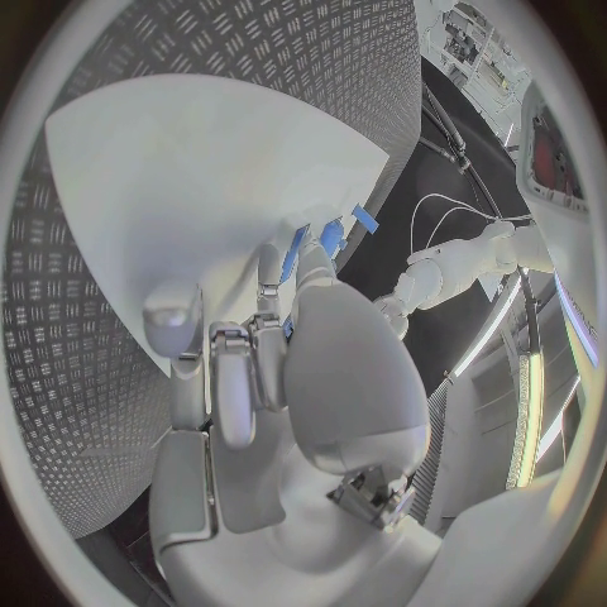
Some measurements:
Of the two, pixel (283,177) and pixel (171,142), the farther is pixel (283,177).
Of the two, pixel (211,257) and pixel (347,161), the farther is pixel (347,161).
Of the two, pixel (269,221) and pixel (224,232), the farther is pixel (269,221).
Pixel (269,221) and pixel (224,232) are 4 cm apart.
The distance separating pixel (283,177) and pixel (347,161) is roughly 9 cm.
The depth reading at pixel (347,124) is 11 cm.
